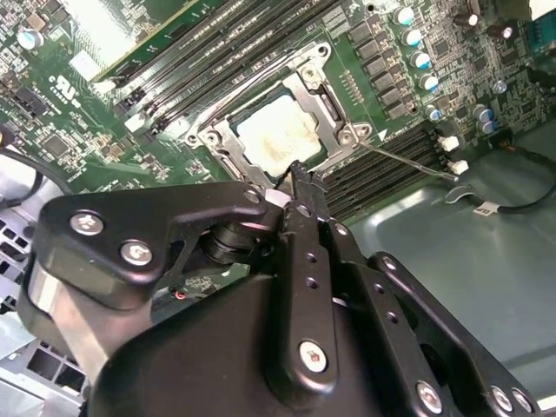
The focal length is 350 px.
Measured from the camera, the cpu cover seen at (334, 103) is 20.8 cm away.
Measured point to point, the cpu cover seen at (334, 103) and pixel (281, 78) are 3.6 cm apart.
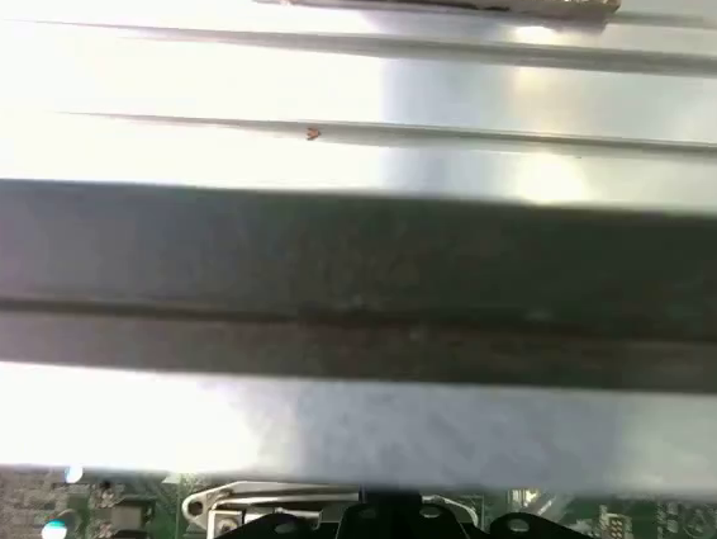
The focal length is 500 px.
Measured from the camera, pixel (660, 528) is 17.5 cm away.
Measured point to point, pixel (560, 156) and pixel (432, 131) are 5.8 cm apart.
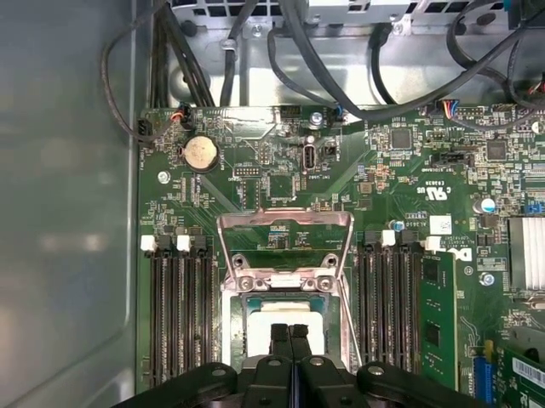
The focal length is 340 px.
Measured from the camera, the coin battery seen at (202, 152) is 20.3 cm away.
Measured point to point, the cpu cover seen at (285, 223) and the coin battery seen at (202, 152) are 6.6 cm apart.
